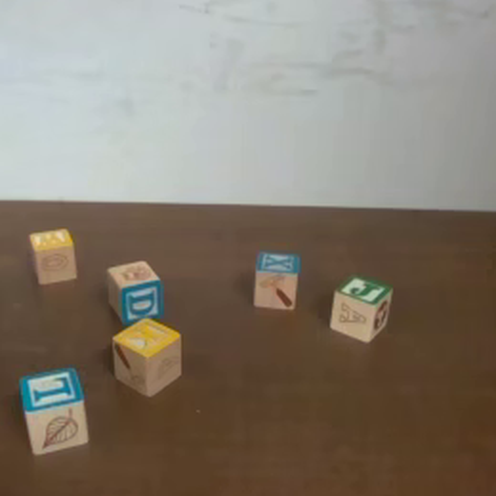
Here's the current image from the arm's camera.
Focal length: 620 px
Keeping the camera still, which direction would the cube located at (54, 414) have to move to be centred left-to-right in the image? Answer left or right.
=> right
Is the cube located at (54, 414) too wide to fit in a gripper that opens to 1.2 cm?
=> yes
